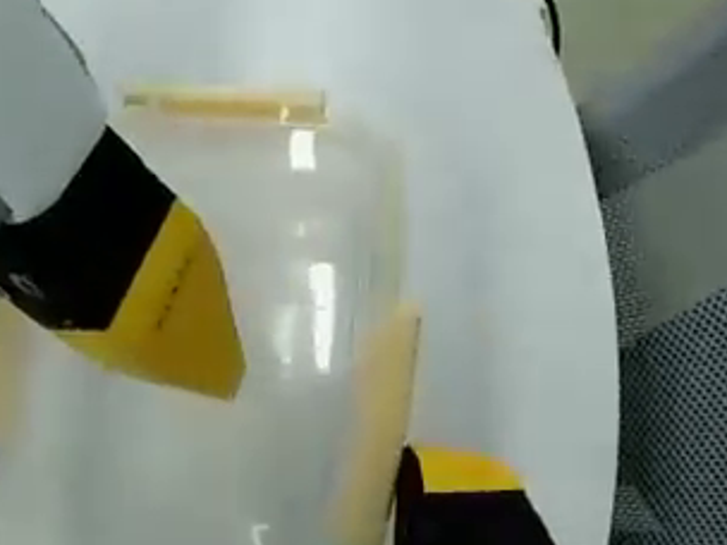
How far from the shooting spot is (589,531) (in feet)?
0.585

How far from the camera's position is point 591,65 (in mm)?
1238

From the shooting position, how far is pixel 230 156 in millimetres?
215

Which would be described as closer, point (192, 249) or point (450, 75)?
point (192, 249)

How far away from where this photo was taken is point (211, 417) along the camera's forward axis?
184 millimetres

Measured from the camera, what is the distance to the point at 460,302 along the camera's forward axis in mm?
203

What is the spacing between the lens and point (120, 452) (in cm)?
17.6

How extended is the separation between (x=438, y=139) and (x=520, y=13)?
0.345 ft

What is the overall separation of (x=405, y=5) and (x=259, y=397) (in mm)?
208

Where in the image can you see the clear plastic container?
(197, 429)

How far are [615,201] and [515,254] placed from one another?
0.078 metres

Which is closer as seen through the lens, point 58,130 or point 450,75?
point 58,130

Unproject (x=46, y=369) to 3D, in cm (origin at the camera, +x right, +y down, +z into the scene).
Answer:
(-13.0, 4.5, 18.2)

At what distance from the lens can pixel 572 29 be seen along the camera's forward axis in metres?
1.265

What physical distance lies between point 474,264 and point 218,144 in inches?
4.88

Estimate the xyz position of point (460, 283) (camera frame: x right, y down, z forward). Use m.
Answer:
(0.040, 0.005, 0.205)

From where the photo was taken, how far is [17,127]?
0.143ft

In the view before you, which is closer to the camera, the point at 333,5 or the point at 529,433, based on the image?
the point at 529,433
